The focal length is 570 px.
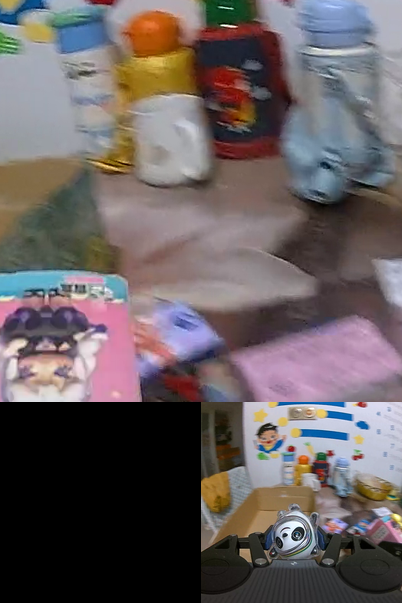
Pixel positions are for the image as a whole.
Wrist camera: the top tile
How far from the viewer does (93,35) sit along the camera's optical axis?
67.4cm

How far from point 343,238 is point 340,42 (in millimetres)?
221

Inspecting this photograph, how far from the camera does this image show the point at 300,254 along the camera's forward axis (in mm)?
476

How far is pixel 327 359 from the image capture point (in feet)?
0.83

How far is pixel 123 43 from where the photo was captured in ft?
2.46

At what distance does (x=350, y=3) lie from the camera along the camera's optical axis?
579 millimetres

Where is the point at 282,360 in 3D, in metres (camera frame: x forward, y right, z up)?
(0.255, 0.039, -0.072)

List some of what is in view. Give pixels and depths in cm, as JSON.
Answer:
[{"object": "tabletop", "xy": [207, 225], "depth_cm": 53.9}]

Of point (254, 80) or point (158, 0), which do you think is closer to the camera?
point (254, 80)

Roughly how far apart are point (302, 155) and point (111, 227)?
7.88 inches

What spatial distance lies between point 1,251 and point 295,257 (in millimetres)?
253

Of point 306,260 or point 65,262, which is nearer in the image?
point 65,262

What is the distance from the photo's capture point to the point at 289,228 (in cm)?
51.7

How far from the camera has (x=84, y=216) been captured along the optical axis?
414 millimetres

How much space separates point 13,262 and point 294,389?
17.8 cm

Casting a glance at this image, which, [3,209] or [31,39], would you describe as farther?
[31,39]

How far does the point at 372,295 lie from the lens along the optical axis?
16.22 inches

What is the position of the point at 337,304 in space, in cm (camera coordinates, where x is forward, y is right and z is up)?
(40.6, 10.2, -7.2)
